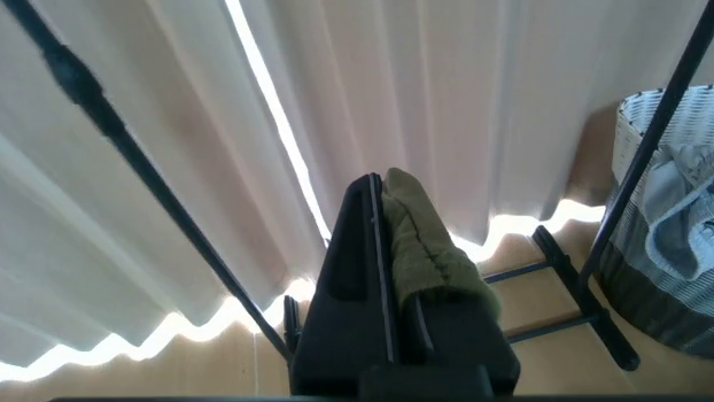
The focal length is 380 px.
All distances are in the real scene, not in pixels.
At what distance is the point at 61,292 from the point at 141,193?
354 millimetres

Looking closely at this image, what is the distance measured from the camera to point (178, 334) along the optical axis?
108.0 centimetres

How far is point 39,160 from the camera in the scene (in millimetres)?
596

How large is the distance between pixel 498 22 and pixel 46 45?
583 mm

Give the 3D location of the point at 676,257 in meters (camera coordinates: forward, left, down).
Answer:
(0.571, -0.482, 0.086)

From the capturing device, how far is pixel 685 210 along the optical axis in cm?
54.1

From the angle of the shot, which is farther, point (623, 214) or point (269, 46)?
point (623, 214)

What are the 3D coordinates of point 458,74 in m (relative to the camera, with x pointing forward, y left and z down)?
(0.675, -0.180, -0.227)

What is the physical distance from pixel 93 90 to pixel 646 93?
91.4 cm

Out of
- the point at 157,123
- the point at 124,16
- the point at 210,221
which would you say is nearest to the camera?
the point at 124,16

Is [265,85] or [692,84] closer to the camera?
[265,85]

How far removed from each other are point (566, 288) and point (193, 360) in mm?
996

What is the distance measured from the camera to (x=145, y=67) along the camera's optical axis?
56.1 centimetres

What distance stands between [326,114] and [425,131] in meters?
0.208

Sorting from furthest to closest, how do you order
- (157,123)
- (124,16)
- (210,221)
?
(210,221), (157,123), (124,16)

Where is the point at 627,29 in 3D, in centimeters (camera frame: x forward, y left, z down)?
(69.3, -49.4, -31.4)

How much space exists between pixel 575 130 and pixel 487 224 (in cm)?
30.7

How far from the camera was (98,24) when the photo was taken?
49.7cm

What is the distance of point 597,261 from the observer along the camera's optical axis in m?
0.819

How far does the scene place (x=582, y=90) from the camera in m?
0.758

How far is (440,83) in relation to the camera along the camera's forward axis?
689 mm

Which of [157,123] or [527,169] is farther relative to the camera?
[527,169]

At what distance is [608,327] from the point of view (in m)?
0.849
